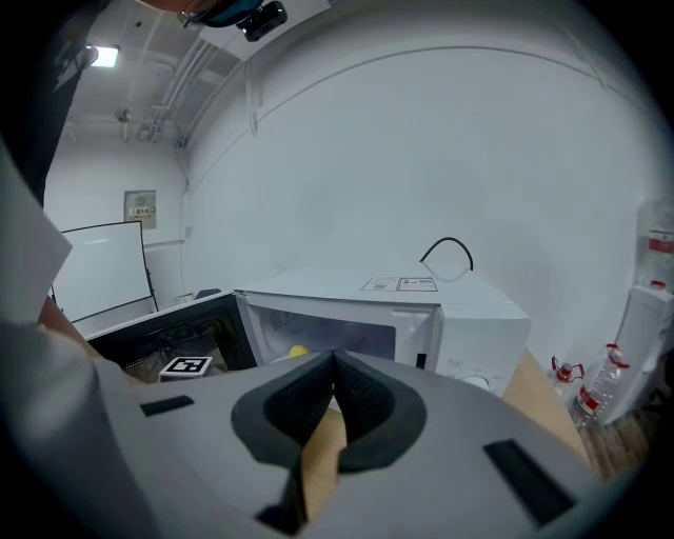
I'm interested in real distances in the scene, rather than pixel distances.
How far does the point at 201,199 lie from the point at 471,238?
229.0 centimetres

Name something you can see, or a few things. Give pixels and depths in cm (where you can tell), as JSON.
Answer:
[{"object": "corn", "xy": [298, 351]}, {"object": "microwave", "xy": [463, 316], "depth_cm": 9.9}]

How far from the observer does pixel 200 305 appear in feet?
0.704

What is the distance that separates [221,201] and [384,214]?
138.0cm

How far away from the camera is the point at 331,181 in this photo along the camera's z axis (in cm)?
69.9

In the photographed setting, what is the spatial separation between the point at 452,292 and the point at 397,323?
7.0 centimetres

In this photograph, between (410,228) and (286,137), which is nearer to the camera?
(410,228)

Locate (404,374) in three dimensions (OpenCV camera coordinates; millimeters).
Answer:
(36, 54, 71)

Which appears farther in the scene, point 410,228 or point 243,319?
point 410,228

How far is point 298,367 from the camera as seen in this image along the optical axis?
81 mm

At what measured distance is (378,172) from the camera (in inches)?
23.56

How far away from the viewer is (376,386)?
0.066m

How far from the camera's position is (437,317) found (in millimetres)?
122

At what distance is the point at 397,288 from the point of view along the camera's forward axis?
179mm

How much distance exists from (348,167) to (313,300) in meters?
0.684

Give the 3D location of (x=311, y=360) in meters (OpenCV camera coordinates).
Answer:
(-0.016, 0.057, 0.092)

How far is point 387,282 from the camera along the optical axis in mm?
210

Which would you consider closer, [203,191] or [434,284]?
[434,284]
